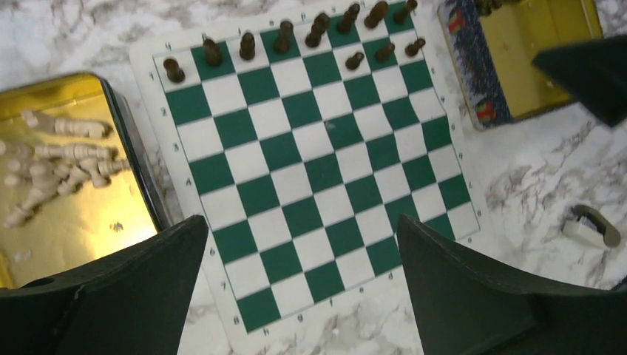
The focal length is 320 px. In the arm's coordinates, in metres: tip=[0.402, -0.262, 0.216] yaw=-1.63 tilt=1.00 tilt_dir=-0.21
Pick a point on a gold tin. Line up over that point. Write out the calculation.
Gold tin: pixel (92, 222)
Where the gripper would land: (265, 219)
Offset right in the image: about -0.162 m
Offset up in the image: about -0.003 m
Image right, in the arm's axes = (cos(yaw), sin(yaw)) = (cos(-1.63), sin(-1.63)) = (-0.059, -0.998)
Image up, in the arm's axes = (-sin(yaw), cos(yaw)) = (0.998, -0.059)
Move = offset right * image right + offset up * image up = -0.162 * (-0.059, -0.998) + (-0.003) * (0.998, -0.059) = (0.007, 0.162) m
New position = tip + move = (0.402, -0.262) + (0.007, 0.162) = (0.409, -0.100) m
Length of the move = sqrt(0.007^2 + 0.162^2) = 0.162 m
Lined up to begin with (within 0.02 m)? 0.162 >= 0.02, so no
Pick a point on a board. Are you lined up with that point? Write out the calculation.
Board: pixel (312, 147)
Where the gripper would land: (265, 219)
Offset right in the image: about 0.048 m
Offset up in the image: about 0.078 m
Image right, in the arm's axes = (cos(yaw), sin(yaw)) = (cos(-1.63), sin(-1.63)) = (-0.059, -0.998)
Image up, in the arm's axes = (-sin(yaw), cos(yaw)) = (0.998, -0.059)
Move = offset right * image right + offset up * image up = 0.048 * (-0.059, -0.998) + 0.078 * (0.998, -0.059) = (0.075, -0.053) m
New position = tip + move = (0.402, -0.262) + (0.075, -0.053) = (0.477, -0.315) m
Length of the move = sqrt(0.075^2 + (-0.053)^2) = 0.092 m
Lined up (within 0.02 m)? 0.092 >= 0.02, so no
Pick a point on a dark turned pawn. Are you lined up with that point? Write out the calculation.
Dark turned pawn: pixel (175, 72)
Where the gripper would land: (265, 219)
Offset right in the image: about -0.090 m
Offset up in the image: about 0.141 m
Image right, in the arm's axes = (cos(yaw), sin(yaw)) = (cos(-1.63), sin(-1.63)) = (-0.059, -0.998)
Image up, in the arm's axes = (-sin(yaw), cos(yaw)) = (0.998, -0.059)
Move = offset right * image right + offset up * image up = -0.090 * (-0.059, -0.998) + 0.141 * (0.998, -0.059) = (0.146, 0.082) m
New position = tip + move = (0.402, -0.262) + (0.146, 0.082) = (0.548, -0.180) m
Length of the move = sqrt(0.146^2 + 0.082^2) = 0.167 m
Lined up (within 0.02 m)? 0.167 >= 0.02, so no
